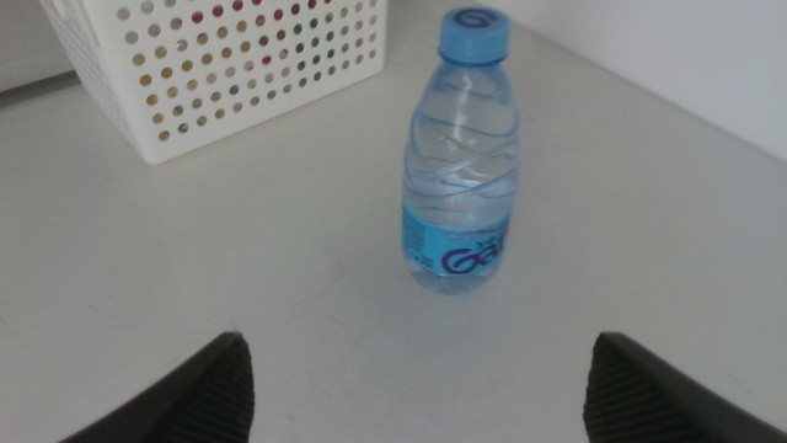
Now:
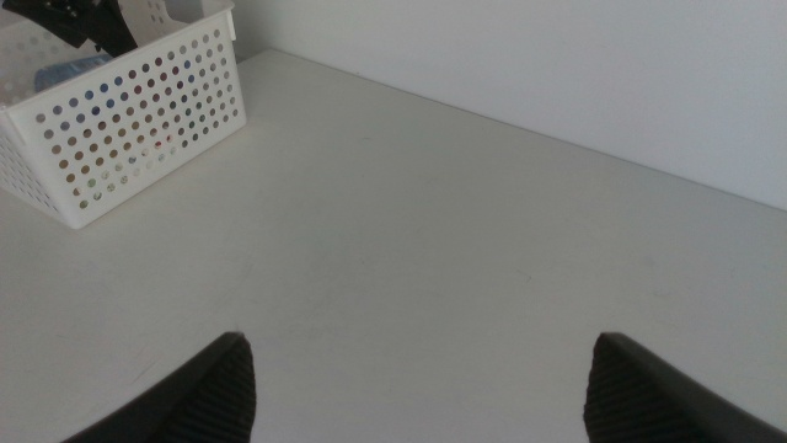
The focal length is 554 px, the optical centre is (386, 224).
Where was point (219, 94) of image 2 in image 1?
[359, 25]
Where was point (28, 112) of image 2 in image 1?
[108, 4]
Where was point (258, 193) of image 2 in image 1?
[379, 165]
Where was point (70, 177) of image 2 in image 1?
[152, 99]
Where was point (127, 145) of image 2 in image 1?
[230, 71]
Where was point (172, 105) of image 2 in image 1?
[297, 29]
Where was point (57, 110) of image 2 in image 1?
[146, 6]
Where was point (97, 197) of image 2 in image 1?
[183, 130]
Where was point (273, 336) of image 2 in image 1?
[355, 389]
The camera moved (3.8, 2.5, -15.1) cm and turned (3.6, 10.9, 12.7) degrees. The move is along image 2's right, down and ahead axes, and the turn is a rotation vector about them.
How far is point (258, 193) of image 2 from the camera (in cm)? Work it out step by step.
Match in image 1: (379, 165)
Lens distortion: small
With the camera's turn undone = (379, 165) rotated by (-3.6, -10.9, -12.7) degrees = (264, 214)
Parallax in y = 214 − 193 = 21 px
Pixels from centre = 214 − 224 = -10 px
Depth = (focal length × move down − pixels from centre × move ahead) / parallax = (554 × 2.5 − (-10) × (-15.1)) / 21 = (1385 − 151) / 21 = 1234 / 21 = 58.8 cm
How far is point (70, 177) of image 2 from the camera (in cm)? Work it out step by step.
Match in image 1: (152, 99)
Lens distortion: small
With the camera's turn undone = (152, 99) rotated by (-3.6, -10.9, -12.7) degrees = (-2, 195)
Parallax in x = -2 − 70 = -72 px
Pixels from centre = -2 − 386 = -388 px
Depth = (focal length × move right − pixels from centre × move ahead) / parallax = (554 × 3.8 − (-388) × (-15.1)) / (-72) = (2105.2 − 5858.8) / (-72) = -3753.6 / (-72) = 52.1 cm
